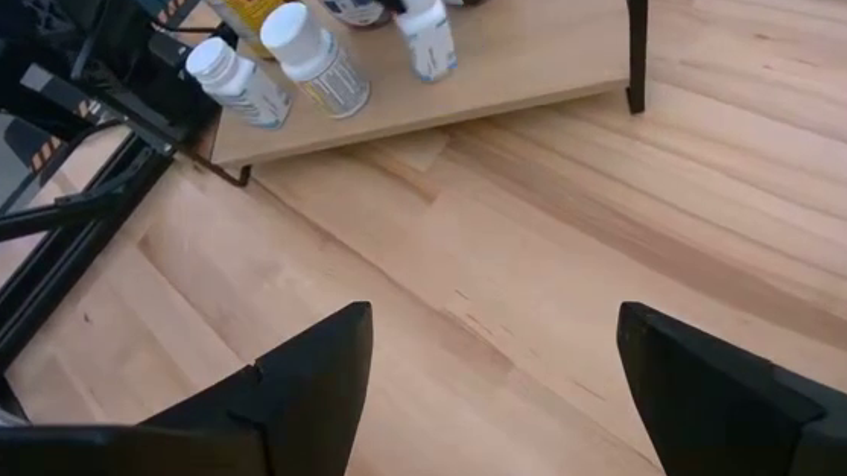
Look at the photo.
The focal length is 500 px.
- Claim one: the white-capped bottle located at (421,22) sits left of the white bottle located at (239,87). Claim two: the white-capped bottle located at (421,22) sits right of the white bottle located at (239,87). Which claim is false, the second claim or the first claim?
= the first claim
- Would moving the white bottle located at (239,87) leftward in the camera view bring it horizontally closer to the white-capped bottle located at (421,22)?
= no
